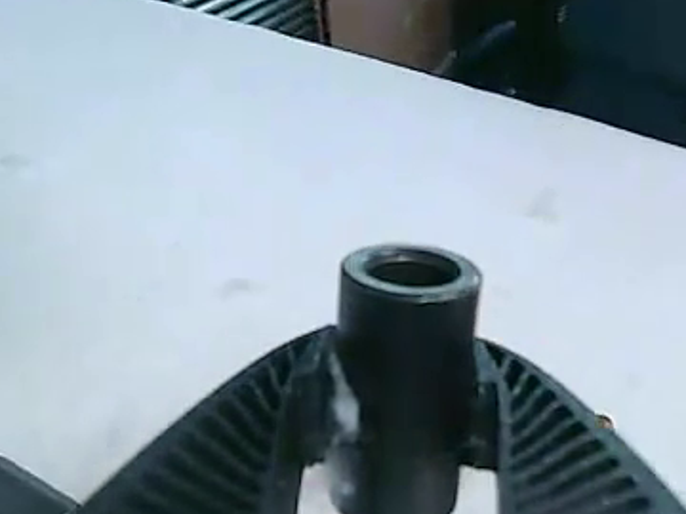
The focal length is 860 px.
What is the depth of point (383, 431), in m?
0.118
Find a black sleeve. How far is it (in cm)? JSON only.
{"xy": [406, 368], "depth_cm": 11.5}
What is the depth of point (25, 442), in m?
0.270
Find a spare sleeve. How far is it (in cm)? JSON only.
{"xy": [12, 497], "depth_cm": 23.5}
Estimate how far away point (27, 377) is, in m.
0.292
